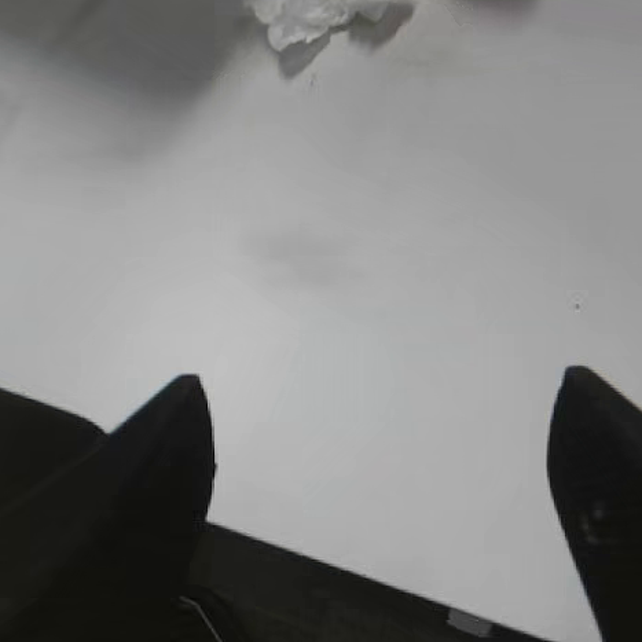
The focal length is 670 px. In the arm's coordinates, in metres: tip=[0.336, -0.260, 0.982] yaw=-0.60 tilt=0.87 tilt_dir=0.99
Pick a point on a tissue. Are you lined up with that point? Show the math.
Tissue: pixel (319, 7)
Spot straight below the gripper: (389, 532)
Error right in the image ≈ -0.038 m
Error up in the image ≈ 0.287 m
Image right, in the arm's axes = (cos(yaw), sin(yaw)) = (cos(-0.60), sin(-0.60)) = (0.825, -0.565)
Image up, in the arm's axes = (-sin(yaw), cos(yaw)) = (0.565, 0.825)
Move = error right × image right + error up × image up = -0.038 × (0.825, -0.565) + 0.287 × (0.565, 0.825) = (0.131, 0.258) m
Goal = tip + move = (0.336, -0.260) + (0.131, 0.258) = (0.467, -0.002) m
Length of the move = √(0.131² + 0.258²) = 0.289 m
Lined up (within 0.02 m)? 0.289 ≥ 0.02, so no
